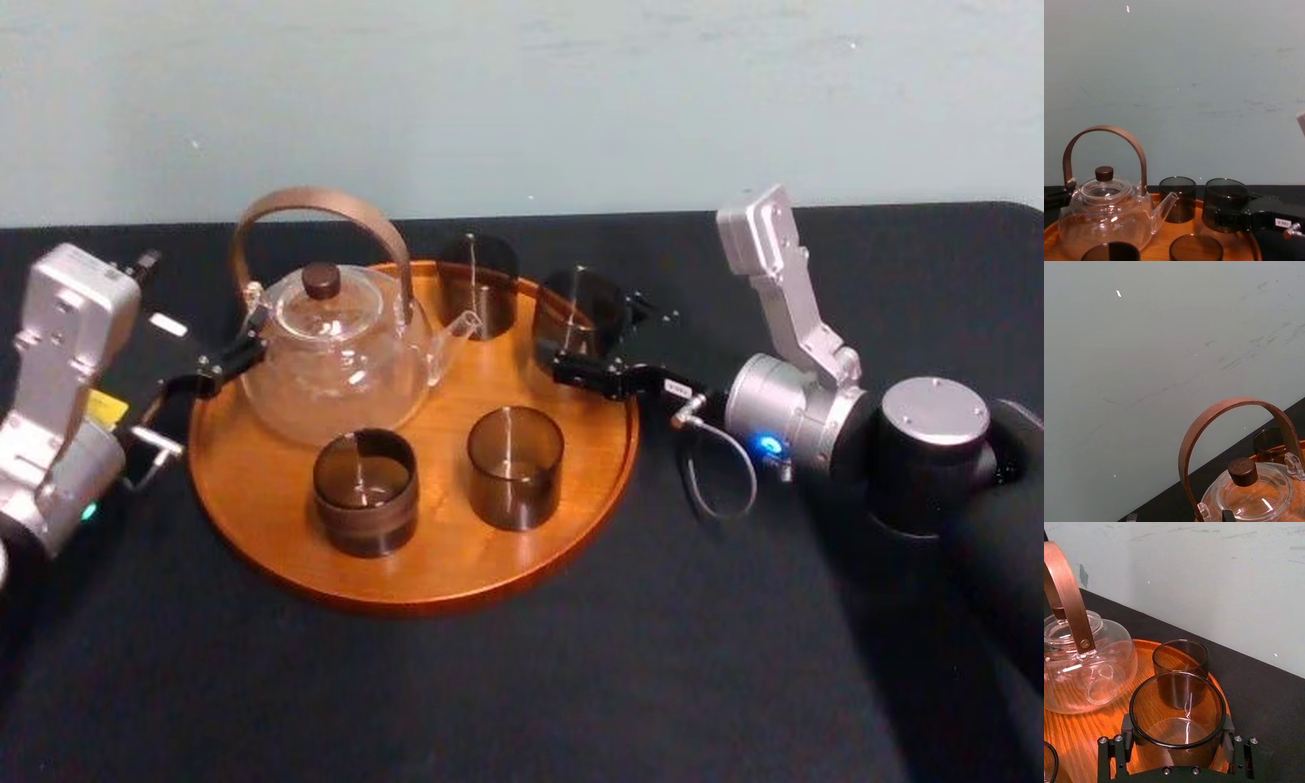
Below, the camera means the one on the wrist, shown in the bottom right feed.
Operator: What's the camera's distance to the surface at (1074,588)? A rough figure will do. Answer in a sentence.
Robot: Judging by eye, the surface at (1074,588) is 21 centimetres from the camera.
Operator: How distant is the surface at (1206,609) from the surface at (1107,567)? A rough figure will do. Answer in a sentence.
Robot: Measured point to point, the surface at (1107,567) and the surface at (1206,609) are 35 centimetres apart.
Operator: How far from the surface at (1134,641) is the surface at (1195,751)? A rough figure will do. Answer in a sentence.
Robot: The Euclidean distance from the surface at (1195,751) to the surface at (1134,641) measures 28 centimetres.
Operator: distance from camera to the surface at (1059,700)? A rough figure will do. Answer in a sentence.
Robot: Judging by eye, the surface at (1059,700) is 25 centimetres from the camera.
Operator: Report the point-to-point distance between the surface at (1074,588) and the surface at (1167,663). A rough figure will do. Answer in a sentence.
Robot: In the real scene, the surface at (1074,588) and the surface at (1167,663) are separated by 14 centimetres, point to point.
